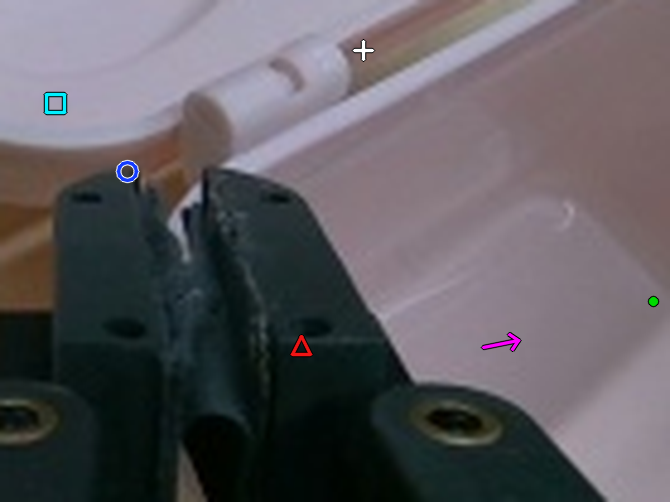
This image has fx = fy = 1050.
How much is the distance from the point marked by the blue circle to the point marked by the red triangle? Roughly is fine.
approx. 0.03 meters
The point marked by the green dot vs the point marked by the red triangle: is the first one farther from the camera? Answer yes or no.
yes
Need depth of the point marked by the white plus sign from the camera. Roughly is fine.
approx. 0.14 meters
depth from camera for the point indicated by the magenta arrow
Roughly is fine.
approx. 0.29 meters
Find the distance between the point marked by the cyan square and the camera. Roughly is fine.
approx. 0.11 meters
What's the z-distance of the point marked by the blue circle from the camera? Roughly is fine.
approx. 0.10 meters
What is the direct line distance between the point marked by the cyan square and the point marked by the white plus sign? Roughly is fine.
approx. 0.04 meters
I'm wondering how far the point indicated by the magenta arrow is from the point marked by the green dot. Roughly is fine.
approx. 0.05 meters
